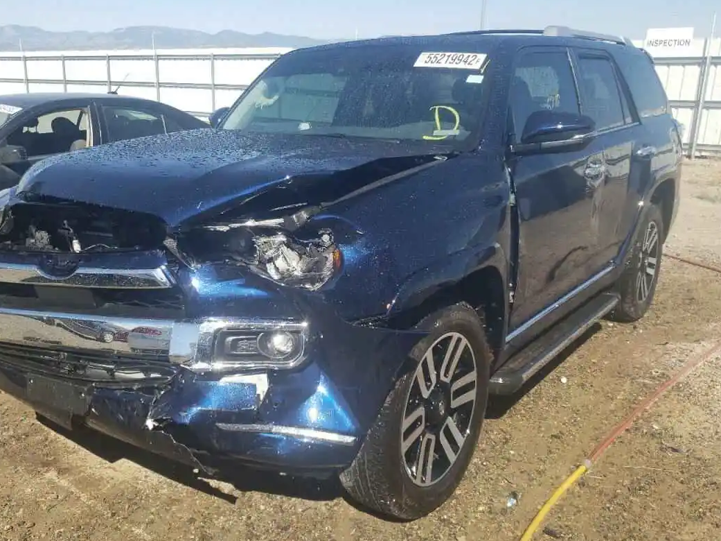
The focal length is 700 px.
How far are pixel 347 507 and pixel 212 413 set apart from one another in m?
0.99

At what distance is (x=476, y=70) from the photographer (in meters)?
3.53

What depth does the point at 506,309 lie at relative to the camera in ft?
10.6

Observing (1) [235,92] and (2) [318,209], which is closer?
(2) [318,209]

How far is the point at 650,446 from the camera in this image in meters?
3.59

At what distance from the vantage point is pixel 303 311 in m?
2.27

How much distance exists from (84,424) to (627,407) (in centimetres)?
293

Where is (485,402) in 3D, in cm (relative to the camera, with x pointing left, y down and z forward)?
(-56, 59, 318)

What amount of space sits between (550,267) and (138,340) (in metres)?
2.22

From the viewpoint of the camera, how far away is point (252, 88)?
14.8 feet

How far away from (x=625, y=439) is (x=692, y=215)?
7424 millimetres

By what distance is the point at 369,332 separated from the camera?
7.80 ft

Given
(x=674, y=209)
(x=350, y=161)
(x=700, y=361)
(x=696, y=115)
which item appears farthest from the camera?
(x=696, y=115)

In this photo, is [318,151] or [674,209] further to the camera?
[674,209]

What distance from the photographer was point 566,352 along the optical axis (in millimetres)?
4851

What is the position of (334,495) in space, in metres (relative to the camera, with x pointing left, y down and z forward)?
(0.11, 0.98, 3.04)

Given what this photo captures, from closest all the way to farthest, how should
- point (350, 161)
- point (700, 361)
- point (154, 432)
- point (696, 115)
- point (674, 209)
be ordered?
point (154, 432) → point (350, 161) → point (700, 361) → point (674, 209) → point (696, 115)

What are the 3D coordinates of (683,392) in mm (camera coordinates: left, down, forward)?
(-1908, 722, 4228)

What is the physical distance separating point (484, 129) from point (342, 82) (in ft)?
3.31

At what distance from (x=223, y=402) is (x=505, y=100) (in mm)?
2036

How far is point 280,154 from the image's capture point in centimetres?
302

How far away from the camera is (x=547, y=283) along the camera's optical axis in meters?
3.74

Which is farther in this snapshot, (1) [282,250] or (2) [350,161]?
(2) [350,161]
